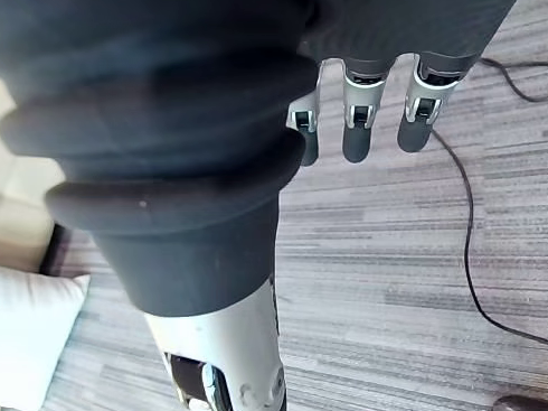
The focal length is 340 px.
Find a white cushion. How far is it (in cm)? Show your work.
Location: (17, 315)
Edges: (3, 406), (22, 273)
Apparent span = √((22 - 3)² + (406 - 273)²) = 134 px
True span ≈ 37.2 cm
Distance from the camera = focal length · true span / apparent span = 340 · 37.2 / 134 = 94.4 cm
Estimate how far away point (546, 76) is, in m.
0.630
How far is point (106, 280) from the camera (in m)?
0.992
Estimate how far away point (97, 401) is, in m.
0.881
